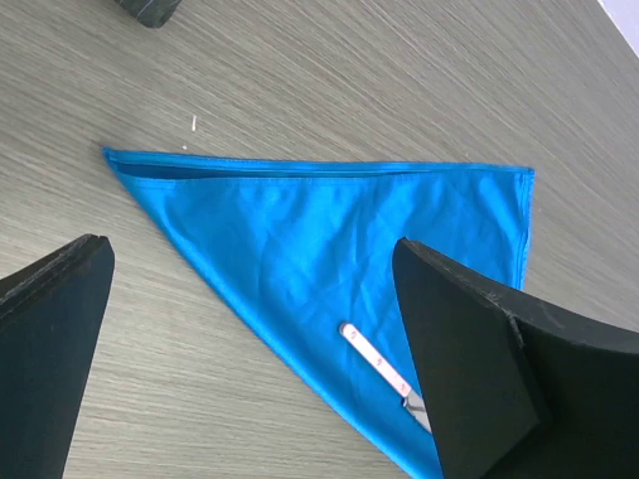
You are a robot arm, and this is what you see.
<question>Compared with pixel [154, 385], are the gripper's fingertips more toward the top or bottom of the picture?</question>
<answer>The gripper's fingertips are closer to the top edge than pixel [154, 385].</answer>
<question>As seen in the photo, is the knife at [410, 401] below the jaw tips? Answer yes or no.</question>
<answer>Yes.</answer>
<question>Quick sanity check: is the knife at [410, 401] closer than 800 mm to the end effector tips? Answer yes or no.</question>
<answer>Yes</answer>
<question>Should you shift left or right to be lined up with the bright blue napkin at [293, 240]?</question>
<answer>For the bright blue napkin at [293, 240], it's right.</answer>
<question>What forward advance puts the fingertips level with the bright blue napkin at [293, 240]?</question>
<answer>Estimated 135 mm.</answer>
